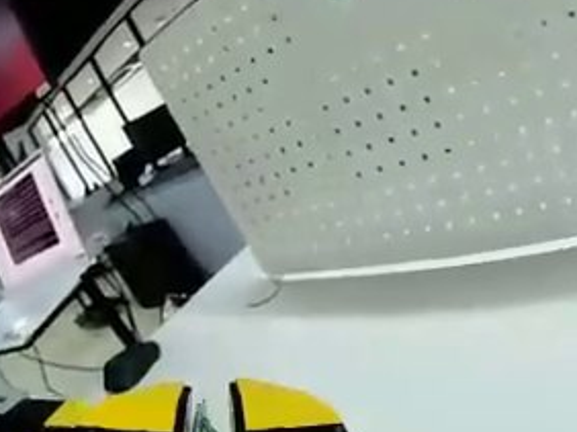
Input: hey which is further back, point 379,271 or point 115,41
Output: point 115,41
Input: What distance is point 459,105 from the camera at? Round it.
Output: approximately 0.35 meters
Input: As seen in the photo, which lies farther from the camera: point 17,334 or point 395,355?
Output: point 17,334
